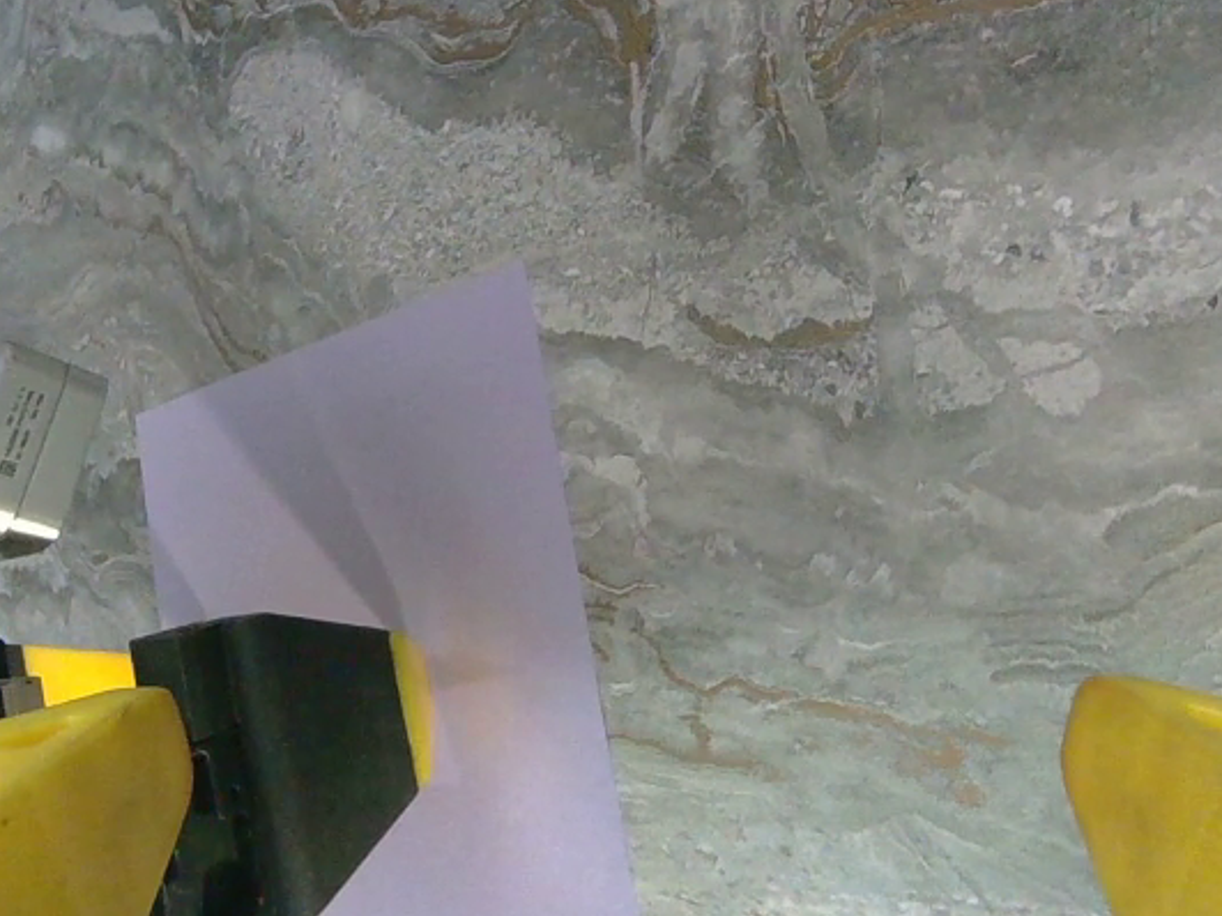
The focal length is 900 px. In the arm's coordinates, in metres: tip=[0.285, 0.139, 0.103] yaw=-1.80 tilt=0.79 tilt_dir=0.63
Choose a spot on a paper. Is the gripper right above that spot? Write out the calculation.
Paper: pixel (419, 502)
Spot straight below the gripper: (920, 594)
Gap right in the picture ~ -0.133 m
Gap up in the picture ~ 0.012 m
Picture right, in the arm's axes = (cos(yaw), sin(yaw)) = (cos(-1.80), sin(-1.80)) = (-0.227, -0.974)
Picture up, in the arm's axes = (-sin(yaw), cos(yaw)) = (0.974, -0.227)
Move = gap right * picture right + gap up * picture up = -0.133 * (-0.227, -0.974) + 0.012 * (0.974, -0.227) = (0.042, 0.127) m
Goal = tip + move = (0.285, 0.139) + (0.042, 0.127) = (0.327, 0.266) m
Length of the move = sqrt(0.042**2 + 0.127**2) = 0.134 m
Lined up (within 0.02 m)? 0.134 >= 0.02, so no
